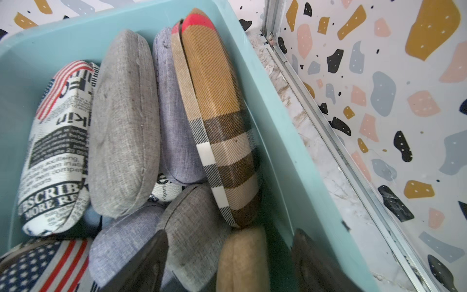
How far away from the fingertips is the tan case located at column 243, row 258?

2.1 cm.

